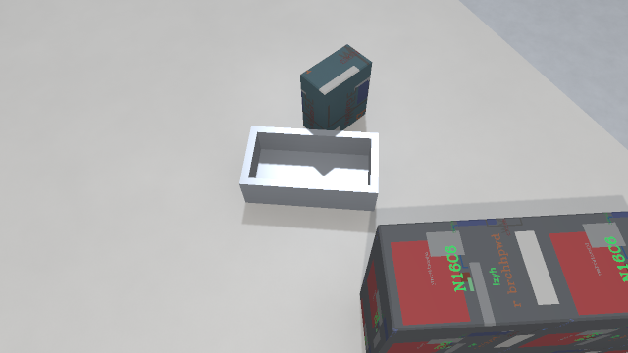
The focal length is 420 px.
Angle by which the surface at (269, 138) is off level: 90 degrees
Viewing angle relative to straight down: 31 degrees
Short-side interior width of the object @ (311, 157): 3.5 cm
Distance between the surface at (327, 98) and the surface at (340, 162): 4.8 cm
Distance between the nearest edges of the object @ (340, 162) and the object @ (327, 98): 0.5 cm
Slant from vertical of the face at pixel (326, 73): 90 degrees
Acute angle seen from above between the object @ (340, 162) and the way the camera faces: 83 degrees
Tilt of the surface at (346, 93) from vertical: 0 degrees
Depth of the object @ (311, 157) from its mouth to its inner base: 1.9 cm
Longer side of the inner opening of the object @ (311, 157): 7.5 cm
